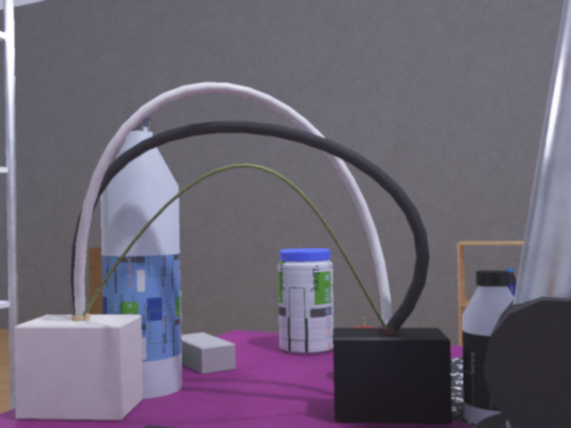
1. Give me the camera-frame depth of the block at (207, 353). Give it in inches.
about 30.7 inches
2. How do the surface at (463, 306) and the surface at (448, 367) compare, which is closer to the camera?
the surface at (448, 367)
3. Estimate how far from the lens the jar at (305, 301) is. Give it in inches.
about 34.4 inches
